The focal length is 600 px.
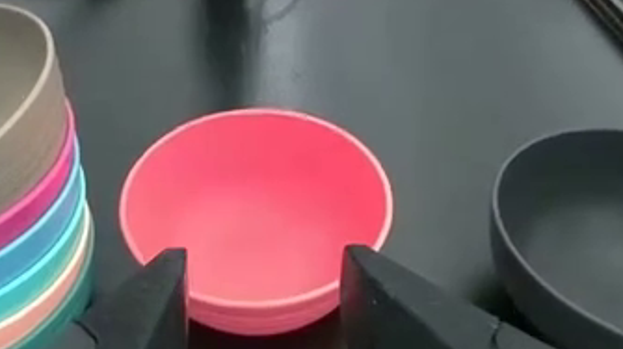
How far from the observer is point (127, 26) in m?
0.598

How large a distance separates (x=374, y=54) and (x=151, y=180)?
28.4 centimetres

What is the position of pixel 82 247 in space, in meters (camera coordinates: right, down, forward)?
(-0.122, 0.040, 0.306)

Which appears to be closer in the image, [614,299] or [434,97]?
[614,299]

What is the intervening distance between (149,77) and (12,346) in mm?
317

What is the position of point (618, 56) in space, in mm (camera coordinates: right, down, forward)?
(262, -103, 572)

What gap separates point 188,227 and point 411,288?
0.299 metres

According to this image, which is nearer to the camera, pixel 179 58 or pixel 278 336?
pixel 278 336

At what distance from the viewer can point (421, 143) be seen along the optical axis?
480 millimetres

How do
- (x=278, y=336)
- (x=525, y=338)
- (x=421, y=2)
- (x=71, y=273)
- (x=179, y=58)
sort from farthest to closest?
1. (x=421, y=2)
2. (x=179, y=58)
3. (x=278, y=336)
4. (x=71, y=273)
5. (x=525, y=338)

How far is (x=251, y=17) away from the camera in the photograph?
24.14 inches

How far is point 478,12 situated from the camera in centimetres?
62.5

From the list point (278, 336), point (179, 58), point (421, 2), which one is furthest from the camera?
point (421, 2)

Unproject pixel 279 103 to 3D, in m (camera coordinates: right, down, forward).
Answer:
(-0.029, -0.061, 0.512)

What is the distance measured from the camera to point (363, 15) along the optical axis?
61.8cm

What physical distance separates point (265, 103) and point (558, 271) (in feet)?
0.834

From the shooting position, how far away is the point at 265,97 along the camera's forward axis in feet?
1.692

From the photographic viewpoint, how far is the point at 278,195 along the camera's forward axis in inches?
15.53

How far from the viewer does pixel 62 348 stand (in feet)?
0.209

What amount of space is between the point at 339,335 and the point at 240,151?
0.425ft

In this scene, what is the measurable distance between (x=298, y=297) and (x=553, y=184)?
0.599ft

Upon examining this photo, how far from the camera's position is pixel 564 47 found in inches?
22.94

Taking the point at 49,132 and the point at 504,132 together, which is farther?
the point at 504,132
